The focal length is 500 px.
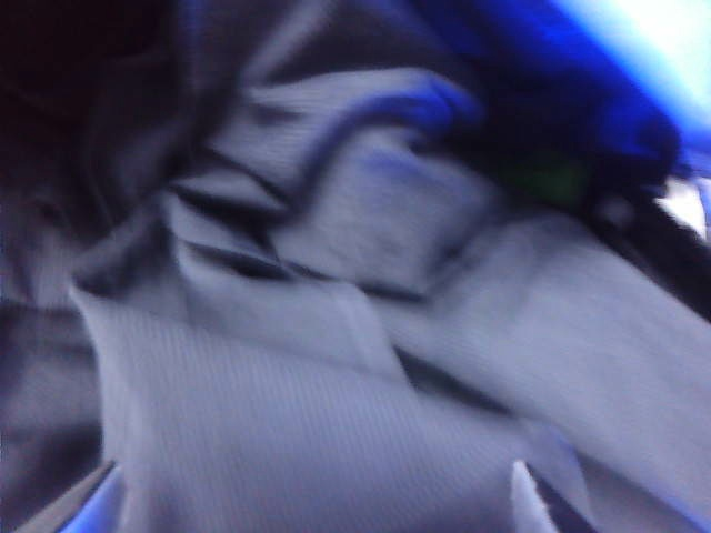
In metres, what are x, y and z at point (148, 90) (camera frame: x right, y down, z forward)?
(-0.107, -0.087, 0.249)

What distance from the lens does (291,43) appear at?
0.758 ft

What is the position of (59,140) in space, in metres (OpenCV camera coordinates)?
(-0.153, -0.064, 0.253)

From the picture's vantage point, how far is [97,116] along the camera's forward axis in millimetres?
251

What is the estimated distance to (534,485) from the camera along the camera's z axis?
86 mm

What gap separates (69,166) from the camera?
0.25 m

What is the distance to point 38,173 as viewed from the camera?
248mm

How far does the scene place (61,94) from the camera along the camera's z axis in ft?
0.83

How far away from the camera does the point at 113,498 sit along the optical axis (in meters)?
0.09

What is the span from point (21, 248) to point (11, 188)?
37 millimetres

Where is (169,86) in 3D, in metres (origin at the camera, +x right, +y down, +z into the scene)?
(-0.095, -0.089, 0.247)

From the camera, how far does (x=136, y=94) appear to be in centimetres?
25.0

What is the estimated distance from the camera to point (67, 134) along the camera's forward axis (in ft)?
0.83
